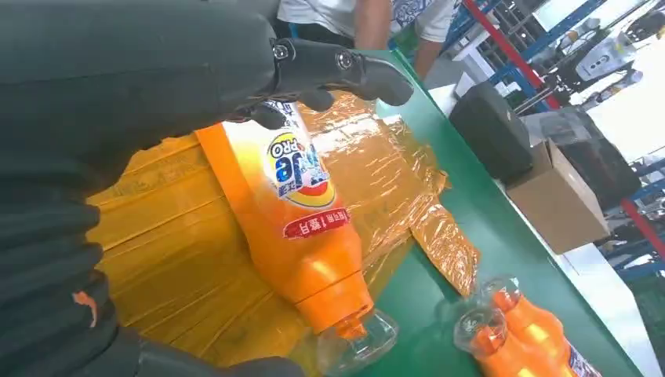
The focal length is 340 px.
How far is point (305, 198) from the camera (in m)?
0.24
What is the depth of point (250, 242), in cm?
24.2
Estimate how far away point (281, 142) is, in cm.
24.8
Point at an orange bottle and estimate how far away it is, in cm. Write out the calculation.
Location: (301, 228)
Edge pixels: (253, 261), (349, 218)
Span in pixels = sqrt((349 - 253)^2 + (261 - 218)^2) = 105 px
Actual span: about 7.5 cm
Distance from the camera = focal length * actual span / span in pixels = 340 * 7.5 / 105 = 24.3 cm
